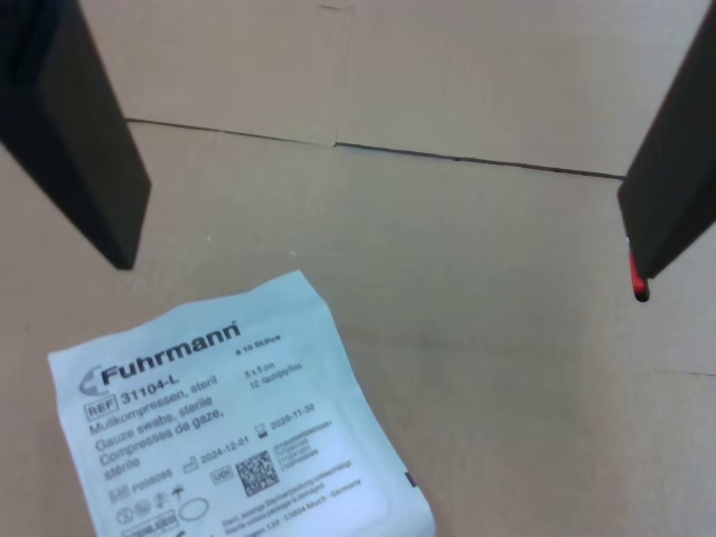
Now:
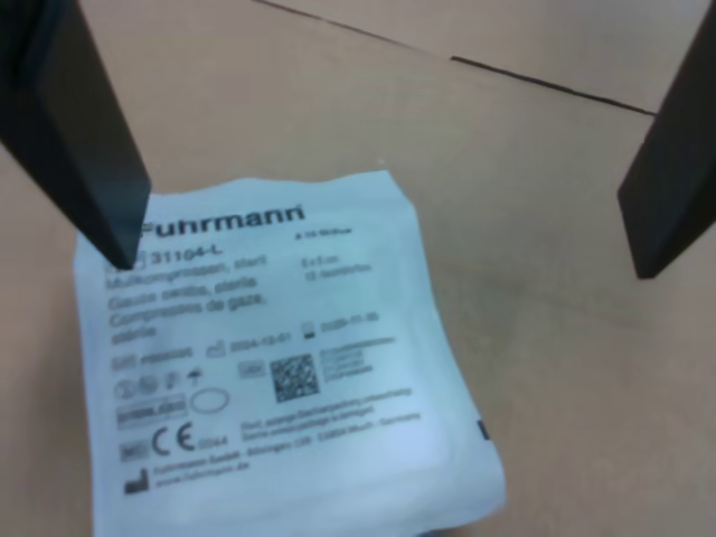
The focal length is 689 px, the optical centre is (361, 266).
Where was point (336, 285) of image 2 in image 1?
[276, 388]
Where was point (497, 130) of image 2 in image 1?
[384, 204]
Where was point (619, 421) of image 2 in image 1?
[518, 436]
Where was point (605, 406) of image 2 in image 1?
[506, 426]
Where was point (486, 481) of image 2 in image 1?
[419, 520]
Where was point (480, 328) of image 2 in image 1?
[399, 382]
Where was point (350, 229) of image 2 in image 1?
[279, 336]
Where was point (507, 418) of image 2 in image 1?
[432, 454]
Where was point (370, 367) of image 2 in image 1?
[316, 450]
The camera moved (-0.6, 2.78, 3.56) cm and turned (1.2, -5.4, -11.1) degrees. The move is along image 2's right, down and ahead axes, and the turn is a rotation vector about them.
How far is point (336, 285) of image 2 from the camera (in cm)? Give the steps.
Same point in image 1: (276, 388)
Lens distortion: small
Corrected for the turn = (276, 388) rotated by (-1.2, 5.4, 11.1) degrees = (318, 389)
Disparity in y = 389 - 285 = 104 px
Pixels from centre = 389 - 266 = 123 px
Depth = (focal length * move down - pixels from centre * move ahead) / disparity = (689 * 2.78 - 123 * 3.56) / 104 = (1915.42 - 437.88) / 104 = 1477.54 / 104 = 14.2 cm
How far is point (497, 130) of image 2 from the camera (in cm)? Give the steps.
Same point in image 1: (384, 204)
Lens distortion: small
Corrected for the turn = (384, 204) rotated by (-1.2, 5.4, 11.1) degrees = (459, 230)
Disparity in y = 230 - 130 = 100 px
Pixels from centre = 230 - 266 = -36 px
Depth = (focal length * move down - pixels from centre * move ahead) / disparity = (689 * 2.78 - (-36) * 3.56) / 100 = (1915.42 - (-128.16)) / 100 = 2043.58 / 100 = 20.4 cm
